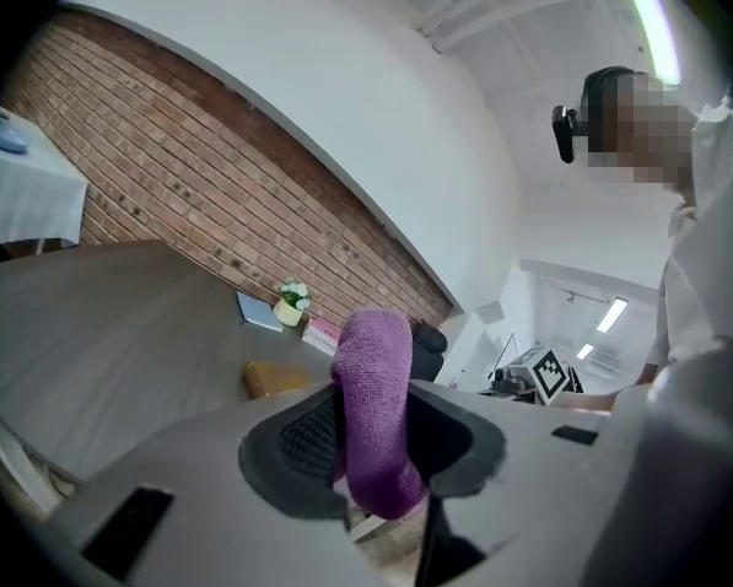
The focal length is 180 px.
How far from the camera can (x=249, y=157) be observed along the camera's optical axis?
598 mm

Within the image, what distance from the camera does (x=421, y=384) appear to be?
0.095 metres

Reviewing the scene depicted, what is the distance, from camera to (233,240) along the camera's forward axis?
665 mm

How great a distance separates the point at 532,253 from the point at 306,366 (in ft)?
6.457

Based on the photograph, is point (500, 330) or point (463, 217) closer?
point (463, 217)

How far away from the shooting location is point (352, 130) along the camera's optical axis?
2.136 feet

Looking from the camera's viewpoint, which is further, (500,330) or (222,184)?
(500,330)

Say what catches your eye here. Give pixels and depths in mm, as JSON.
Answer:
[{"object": "cloth", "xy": [376, 398], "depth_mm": 86}]

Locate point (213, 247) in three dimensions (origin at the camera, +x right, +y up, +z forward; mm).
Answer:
(-633, 188, 627)

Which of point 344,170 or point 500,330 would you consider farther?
point 500,330

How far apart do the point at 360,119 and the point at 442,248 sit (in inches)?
33.64

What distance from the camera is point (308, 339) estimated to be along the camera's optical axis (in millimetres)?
707

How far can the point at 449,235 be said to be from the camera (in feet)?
3.699

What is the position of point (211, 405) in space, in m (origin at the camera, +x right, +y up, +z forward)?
(-0.224, -0.164, 0.200)

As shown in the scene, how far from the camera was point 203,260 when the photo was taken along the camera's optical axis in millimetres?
617

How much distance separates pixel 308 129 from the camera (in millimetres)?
568

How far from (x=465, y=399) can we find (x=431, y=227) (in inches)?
43.37

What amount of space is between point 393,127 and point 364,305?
98.1 centimetres
